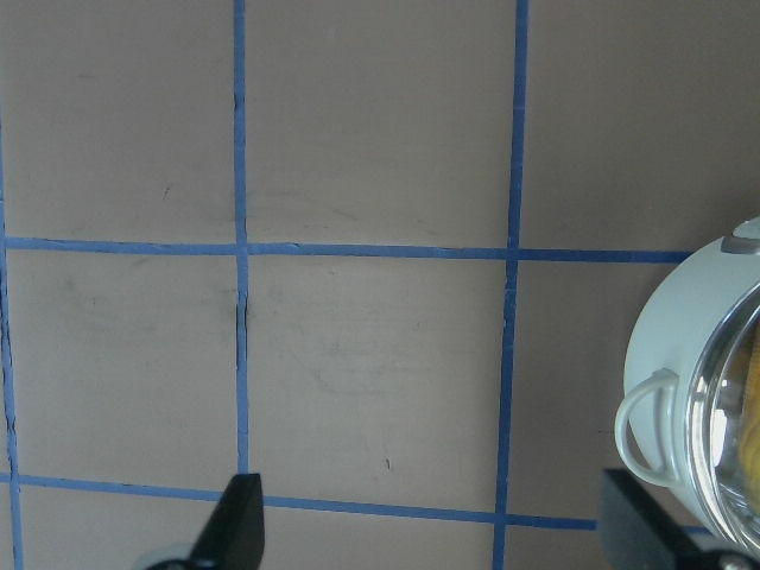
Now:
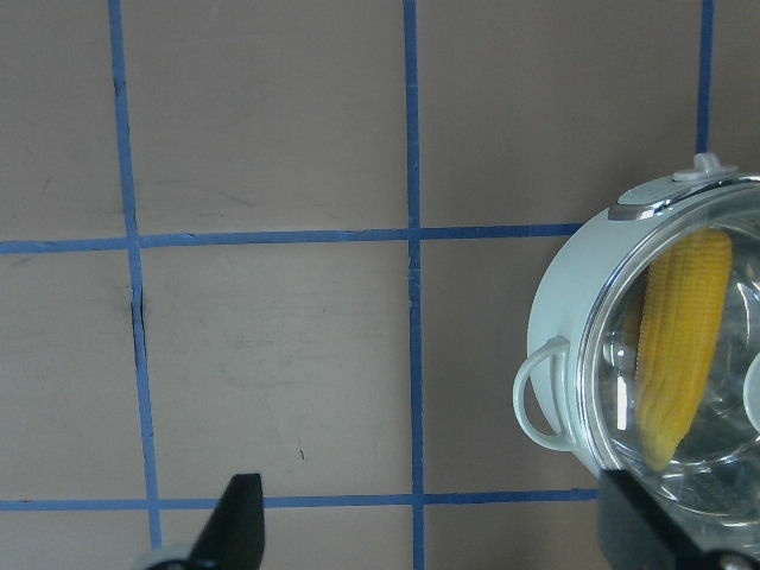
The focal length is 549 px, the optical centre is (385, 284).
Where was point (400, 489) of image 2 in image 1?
[483, 507]
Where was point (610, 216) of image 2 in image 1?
[724, 248]
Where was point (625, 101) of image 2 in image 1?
[742, 128]
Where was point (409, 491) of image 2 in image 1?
[491, 509]
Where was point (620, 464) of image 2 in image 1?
[725, 506]
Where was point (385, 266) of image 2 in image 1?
[481, 285]
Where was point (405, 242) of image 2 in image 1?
[503, 262]
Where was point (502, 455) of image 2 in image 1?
[590, 482]
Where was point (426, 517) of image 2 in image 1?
[508, 537]
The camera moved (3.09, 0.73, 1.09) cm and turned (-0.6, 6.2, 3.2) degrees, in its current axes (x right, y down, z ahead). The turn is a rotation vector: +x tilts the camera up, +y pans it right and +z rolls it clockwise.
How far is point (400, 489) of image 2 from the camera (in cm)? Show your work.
Same point in image 1: (483, 507)
Lens distortion: small
Corrected for the turn = (483, 507) rotated by (0.6, -6.2, -3.2) degrees = (434, 493)
Shift in x = 434 - 400 = 34 px
Pixels from centre = 434 - 385 = 49 px
Depth = (focal length * move right - pixels from centre * move ahead) / shift = (549 * 3.09 - 49 * 1.09) / 34 = (1696.41 - 53.41) / 34 = 1643 / 34 = 48.3 cm
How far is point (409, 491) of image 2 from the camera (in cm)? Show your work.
Same point in image 1: (491, 509)
Lens distortion: small
Corrected for the turn = (491, 509) rotated by (0.6, -6.2, -3.2) degrees = (442, 494)
Shift in x = 442 - 409 = 33 px
Pixels from centre = 442 - 385 = 57 px
Depth = (focal length * move right - pixels from centre * move ahead) / shift = (549 * 3.09 - 57 * 1.09) / 33 = (1696.41 - 62.13) / 33 = 1634.28 / 33 = 49.5 cm
